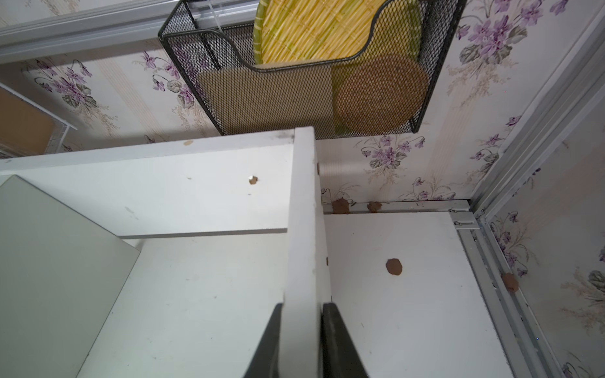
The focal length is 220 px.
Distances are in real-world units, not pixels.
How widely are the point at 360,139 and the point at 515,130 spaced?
25.6 cm

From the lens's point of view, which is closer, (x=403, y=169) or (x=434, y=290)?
(x=434, y=290)

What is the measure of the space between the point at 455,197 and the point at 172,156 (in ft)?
1.90

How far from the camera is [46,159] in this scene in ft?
0.46

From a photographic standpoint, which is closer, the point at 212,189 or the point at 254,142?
the point at 254,142

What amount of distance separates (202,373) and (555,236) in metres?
0.52

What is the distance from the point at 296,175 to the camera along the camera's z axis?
98mm

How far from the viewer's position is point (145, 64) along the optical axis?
0.34 metres

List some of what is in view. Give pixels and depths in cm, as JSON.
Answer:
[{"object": "stiff side panel", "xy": [302, 216], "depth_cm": 8.5}]

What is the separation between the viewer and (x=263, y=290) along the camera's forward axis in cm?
17.1

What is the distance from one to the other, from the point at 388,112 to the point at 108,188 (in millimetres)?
276

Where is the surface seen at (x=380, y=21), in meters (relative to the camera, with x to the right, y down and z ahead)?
(0.071, -0.143, 0.202)

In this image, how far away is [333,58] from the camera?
24.8 cm

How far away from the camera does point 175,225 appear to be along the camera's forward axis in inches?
6.99

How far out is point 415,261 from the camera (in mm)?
421

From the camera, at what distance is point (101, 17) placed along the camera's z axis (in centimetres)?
26.0

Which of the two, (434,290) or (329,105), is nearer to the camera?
(329,105)

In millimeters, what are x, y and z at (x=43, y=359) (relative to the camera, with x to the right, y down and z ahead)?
(-177, 108, 147)
